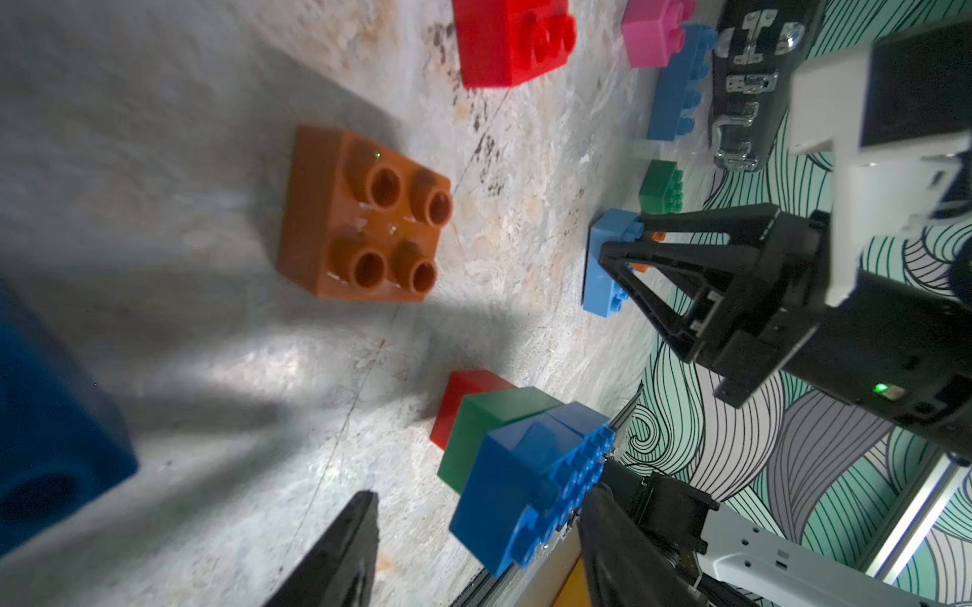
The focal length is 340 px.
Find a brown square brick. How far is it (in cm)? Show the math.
Location: (363, 216)
Edge pixels: (285, 207), (441, 230)
Span in the image = sqrt((441 - 285)**2 + (230 - 207)**2) = 158 px
Real span ~ 3.7 cm
Depth = focal length * real span / span in the image = 340 * 3.7 / 158 = 8.0 cm
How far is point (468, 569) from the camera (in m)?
0.247
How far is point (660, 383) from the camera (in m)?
0.724
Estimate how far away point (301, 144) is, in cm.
7.4
